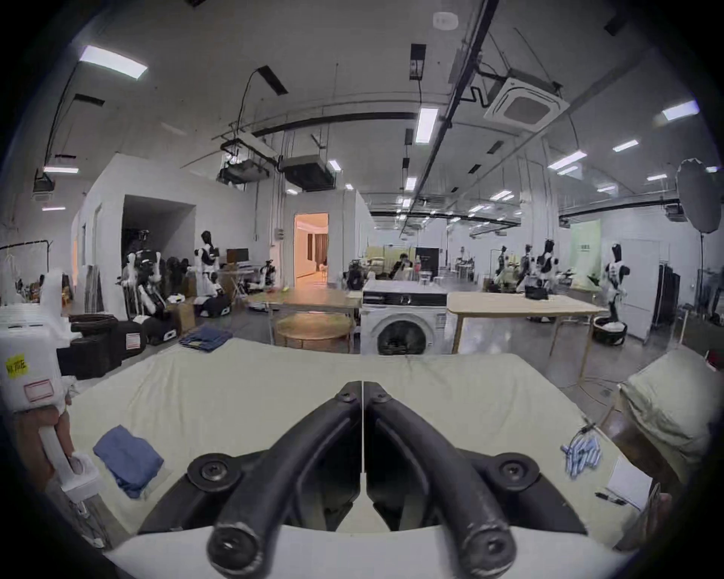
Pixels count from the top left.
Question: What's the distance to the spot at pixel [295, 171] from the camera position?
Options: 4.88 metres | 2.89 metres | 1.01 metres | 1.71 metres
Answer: 4.88 metres

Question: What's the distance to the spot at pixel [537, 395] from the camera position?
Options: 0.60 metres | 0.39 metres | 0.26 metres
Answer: 0.60 metres

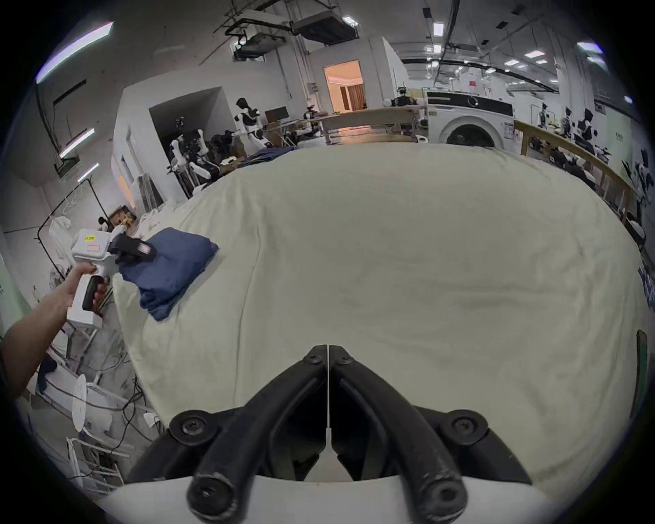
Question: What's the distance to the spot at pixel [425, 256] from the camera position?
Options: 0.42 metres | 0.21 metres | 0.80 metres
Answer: 0.21 metres

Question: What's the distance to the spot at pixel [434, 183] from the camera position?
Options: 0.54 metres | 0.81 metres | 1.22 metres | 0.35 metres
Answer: 0.35 metres

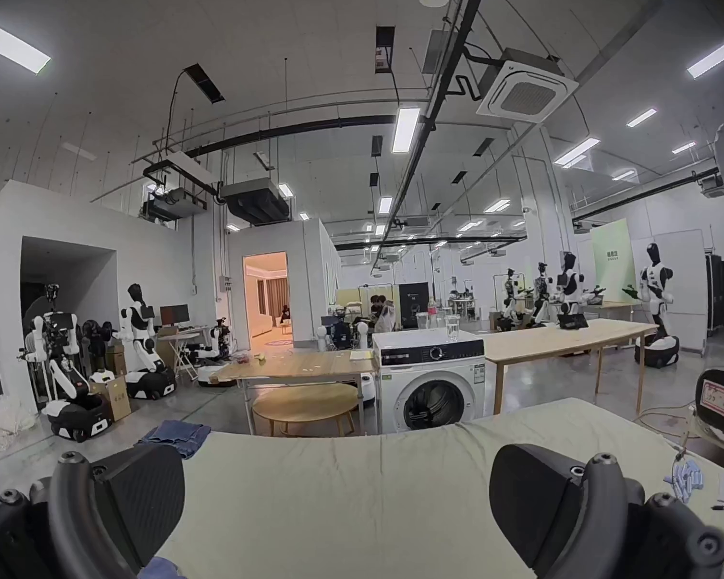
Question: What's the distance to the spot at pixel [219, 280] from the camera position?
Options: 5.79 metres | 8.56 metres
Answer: 5.79 metres

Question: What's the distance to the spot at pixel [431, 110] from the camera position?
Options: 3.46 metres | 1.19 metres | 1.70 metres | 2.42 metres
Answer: 3.46 metres

